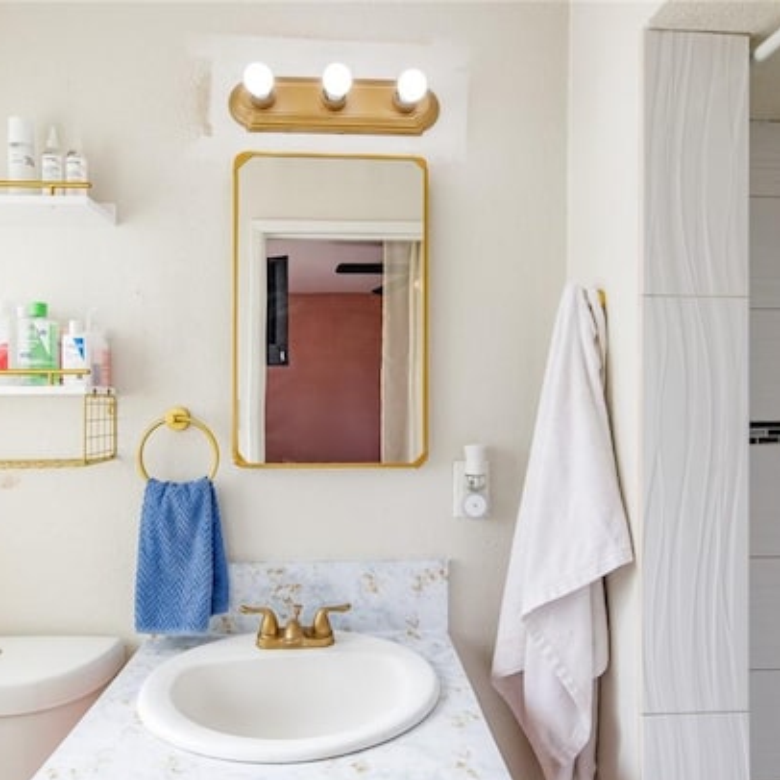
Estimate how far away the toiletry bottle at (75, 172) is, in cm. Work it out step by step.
Edges: (73, 148), (78, 195)
Actual size ≈ 9.3 cm
Size in the image = √((78 − 73)² + (195 − 148)²) = 47 px
Focal length ≈ 720 px
Depth = focal length × actual size ÷ size in the image = 720 × 9.3 ÷ 47 = 142.5 cm
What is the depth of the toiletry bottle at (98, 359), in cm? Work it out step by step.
Edges: (97, 329), (103, 388)
Actual size ≈ 11.8 cm
Size in the image = √((103 − 97)² + (388 − 329)²) = 59 px
Depth = focal length × actual size ÷ size in the image = 720 × 11.8 ÷ 59 = 144.0 cm
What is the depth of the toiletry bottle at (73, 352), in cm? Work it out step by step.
Edges: (73, 319), (76, 381)
Actual size ≈ 12.1 cm
Size in the image = √((76 − 73)² + (381 − 319)²) = 62 px
Depth = focal length × actual size ÷ size in the image = 720 × 12.1 ÷ 62 = 140.5 cm
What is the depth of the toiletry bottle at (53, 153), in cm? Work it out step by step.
Edges: (52, 125), (52, 181)
Actual size ≈ 11.1 cm
Size in the image = 181 − 125 = 56 px
Depth = focal length × actual size ÷ size in the image = 720 × 11.1 ÷ 56 = 142.7 cm
